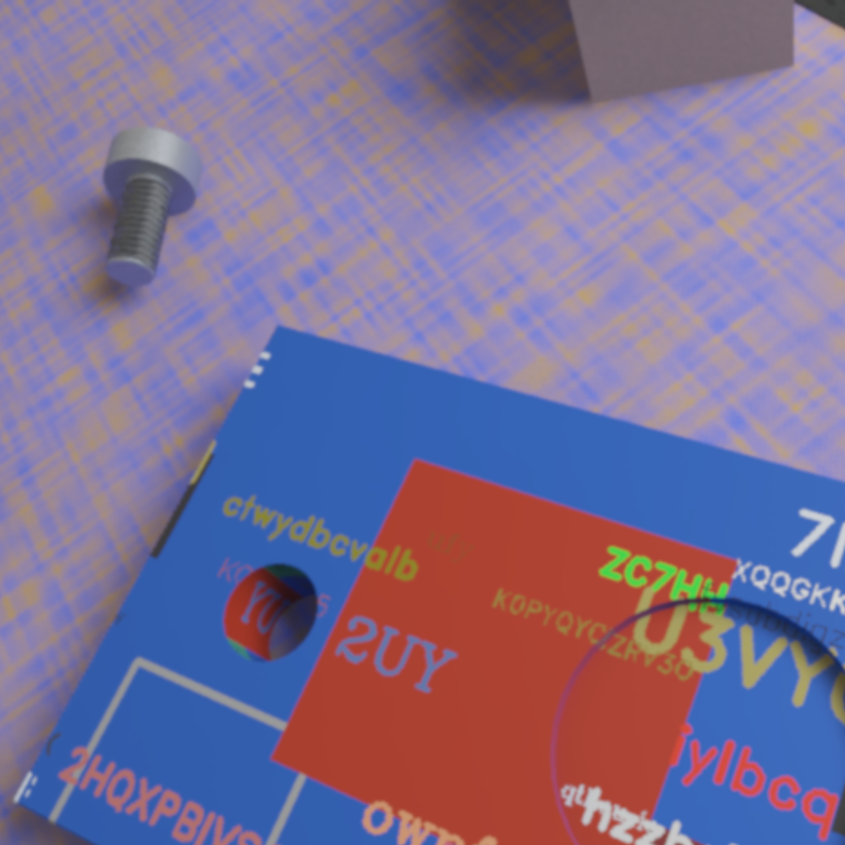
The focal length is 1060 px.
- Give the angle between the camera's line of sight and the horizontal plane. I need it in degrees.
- 58°
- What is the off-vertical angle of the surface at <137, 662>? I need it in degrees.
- 90°
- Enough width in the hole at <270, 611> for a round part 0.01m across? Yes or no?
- yes
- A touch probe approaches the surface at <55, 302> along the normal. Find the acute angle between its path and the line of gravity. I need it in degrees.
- 0°
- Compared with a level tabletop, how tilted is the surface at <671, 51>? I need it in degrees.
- 90°
